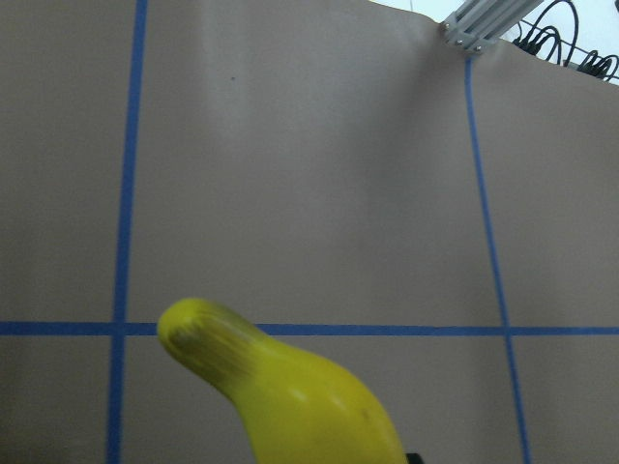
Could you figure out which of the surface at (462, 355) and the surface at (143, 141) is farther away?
The farther one is the surface at (462, 355).

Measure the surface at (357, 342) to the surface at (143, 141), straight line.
Straight line: 26.9 cm.

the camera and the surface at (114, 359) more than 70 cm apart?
no

